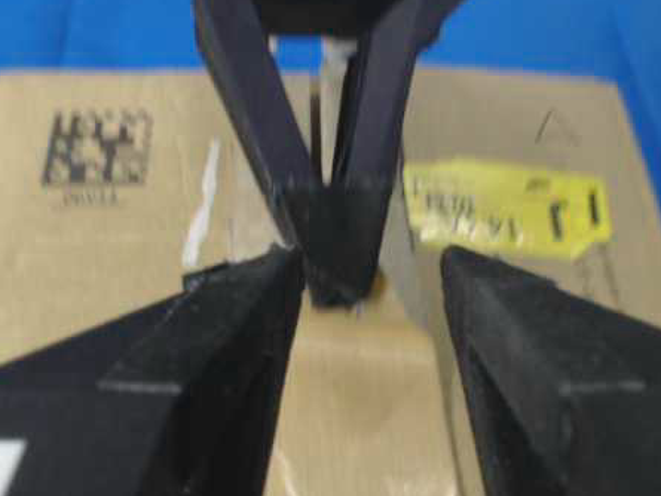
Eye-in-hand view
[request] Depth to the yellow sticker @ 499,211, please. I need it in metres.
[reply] 0.278 metres
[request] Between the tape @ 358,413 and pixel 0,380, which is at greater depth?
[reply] the tape @ 358,413
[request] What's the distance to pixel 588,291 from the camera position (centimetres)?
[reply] 26.3 centimetres
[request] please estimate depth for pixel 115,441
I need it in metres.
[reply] 0.090 metres
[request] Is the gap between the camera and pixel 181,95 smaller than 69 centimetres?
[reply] yes
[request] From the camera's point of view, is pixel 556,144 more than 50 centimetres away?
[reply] no
